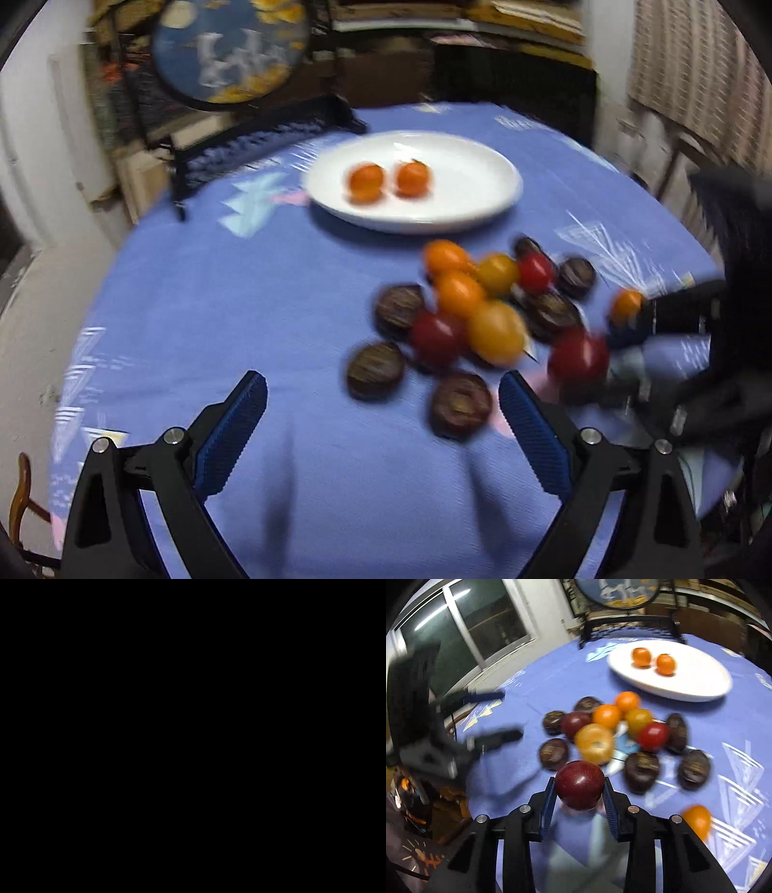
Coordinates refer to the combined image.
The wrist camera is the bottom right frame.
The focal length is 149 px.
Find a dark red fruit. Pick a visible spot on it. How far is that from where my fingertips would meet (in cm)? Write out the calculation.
Where the fingertips would meet: at (581, 784), depth ≈ 12.9 cm
Dark red fruit: at (579, 784), depth ≈ 9.9 cm
Ahead = object depth − fingertip depth = 9.9 − 12.9 = -3.0 cm
Right of the fingertips ≈ -0.2 cm
Down from the fingertips ≈ -0.8 cm
Straight-line distance = √(ahead² + right² + down²) = √((-3.0)² + (-0.2)² + (-0.8)²) = 3.1 cm
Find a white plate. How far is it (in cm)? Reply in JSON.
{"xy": [699, 685], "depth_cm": 18.8}
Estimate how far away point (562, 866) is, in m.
0.103
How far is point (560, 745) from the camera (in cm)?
17.3
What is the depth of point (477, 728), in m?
0.302
